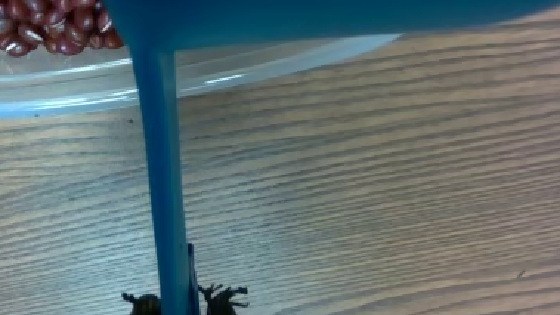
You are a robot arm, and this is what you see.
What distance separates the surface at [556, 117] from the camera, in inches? Roughly 9.2 in from the viewpoint.
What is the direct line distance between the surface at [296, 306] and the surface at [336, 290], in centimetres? Straight line: 2.2 cm.
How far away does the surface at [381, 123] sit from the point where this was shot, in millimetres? It's 218 mm away.
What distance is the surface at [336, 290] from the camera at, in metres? Its depth is about 0.254 m.
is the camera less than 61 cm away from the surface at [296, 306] yes
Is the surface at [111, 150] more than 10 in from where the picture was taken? no
